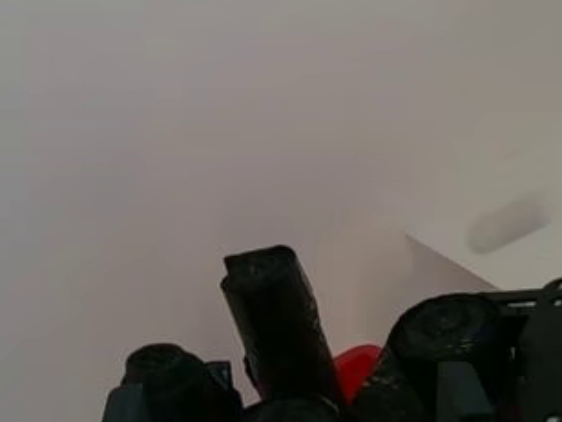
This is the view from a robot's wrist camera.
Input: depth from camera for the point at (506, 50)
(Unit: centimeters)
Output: 59.1 cm
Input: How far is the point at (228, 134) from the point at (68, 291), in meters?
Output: 0.146 m
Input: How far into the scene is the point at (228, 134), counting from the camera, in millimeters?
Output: 486 mm
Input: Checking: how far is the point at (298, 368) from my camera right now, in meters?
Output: 0.382 m
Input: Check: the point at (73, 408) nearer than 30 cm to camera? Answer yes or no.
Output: no
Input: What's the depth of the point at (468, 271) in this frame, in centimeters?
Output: 41.5 cm
